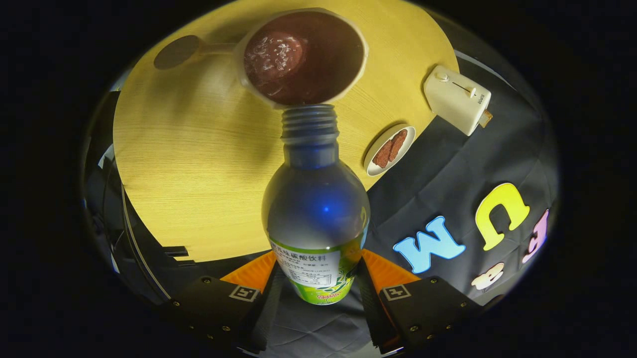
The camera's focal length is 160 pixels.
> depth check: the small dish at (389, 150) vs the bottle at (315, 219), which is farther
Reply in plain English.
Comparing the bottle at (315, 219) and the small dish at (389, 150), the more distant object is the small dish.
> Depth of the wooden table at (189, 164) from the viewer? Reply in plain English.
The picture puts the wooden table at (189, 164) at a depth of 171mm.
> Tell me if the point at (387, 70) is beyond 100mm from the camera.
yep
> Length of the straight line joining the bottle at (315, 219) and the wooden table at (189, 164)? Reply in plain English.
Between the bottle at (315, 219) and the wooden table at (189, 164), the distance is 215mm.
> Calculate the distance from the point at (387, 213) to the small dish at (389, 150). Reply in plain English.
Straight-line distance, the point at (387, 213) to the small dish at (389, 150): 449mm.
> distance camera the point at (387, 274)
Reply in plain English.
The range from the camera to the point at (387, 274) is 90mm.
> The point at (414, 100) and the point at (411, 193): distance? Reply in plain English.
The distance of the point at (414, 100) from the point at (411, 193) is about 488mm.
